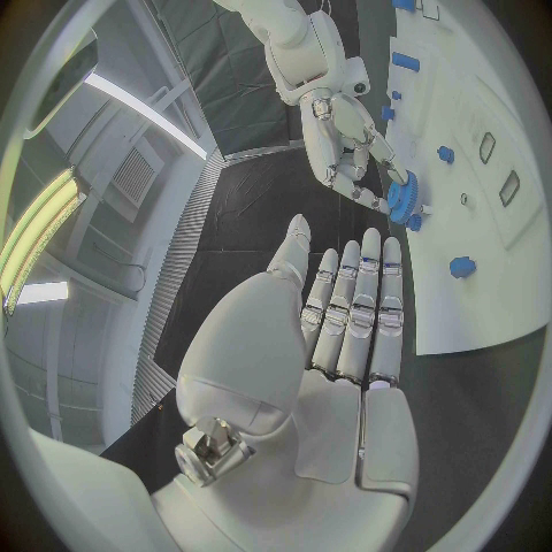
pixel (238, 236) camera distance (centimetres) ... 101.7
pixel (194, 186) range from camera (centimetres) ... 162.5
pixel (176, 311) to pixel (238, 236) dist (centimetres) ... 64.1
